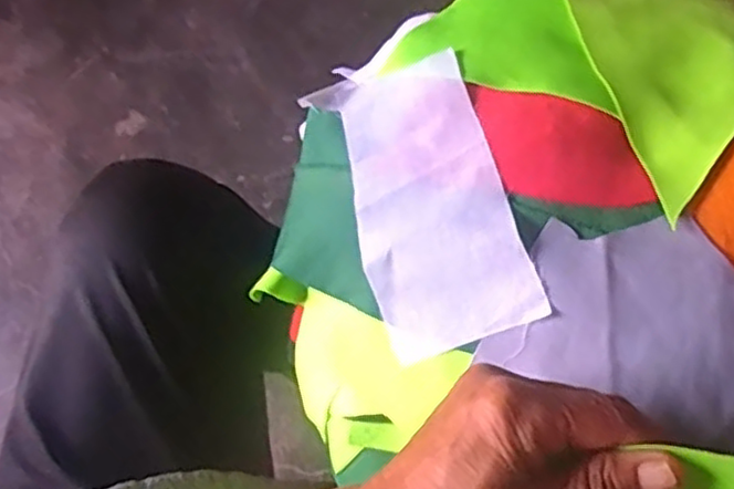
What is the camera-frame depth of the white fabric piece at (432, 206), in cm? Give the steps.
Opposite edges: (375, 79), (476, 341)
Actual size across the line of sight ~ 14.6 cm
Apparent size = sqrt((476 - 375)**2 + (341 - 79)**2) = 281 px
Focal length ~ 750 px
Depth = focal length * actual size / apparent size = 750 * 14.6 / 281 = 39.0 cm
